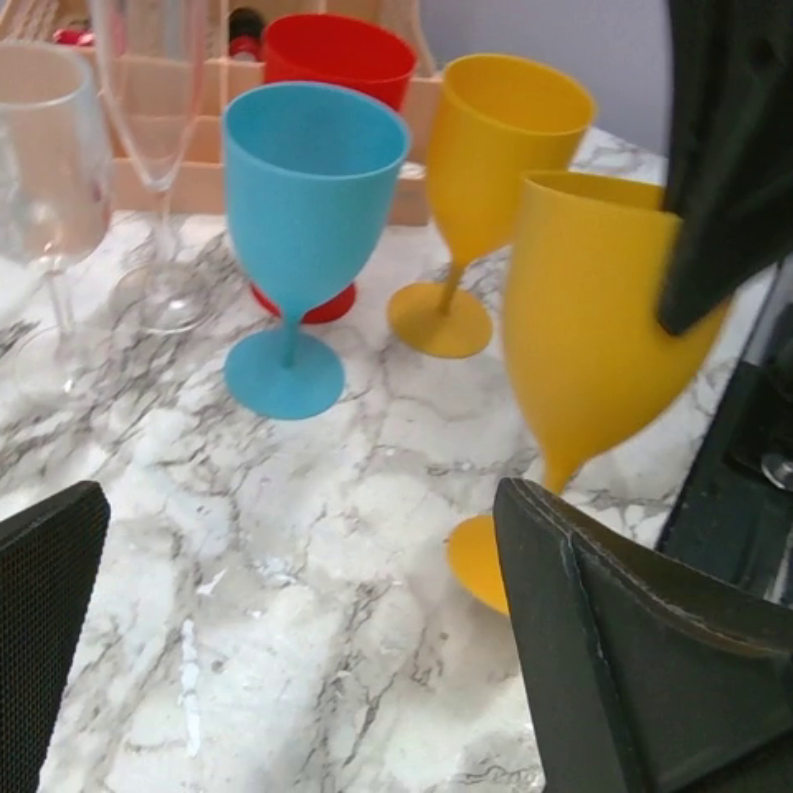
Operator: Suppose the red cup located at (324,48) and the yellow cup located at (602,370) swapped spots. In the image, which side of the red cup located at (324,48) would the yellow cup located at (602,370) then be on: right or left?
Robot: left
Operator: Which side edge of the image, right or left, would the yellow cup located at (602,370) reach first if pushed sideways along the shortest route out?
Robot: right
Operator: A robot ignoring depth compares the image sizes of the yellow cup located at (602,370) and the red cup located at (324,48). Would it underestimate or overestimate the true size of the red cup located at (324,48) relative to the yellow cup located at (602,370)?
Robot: underestimate
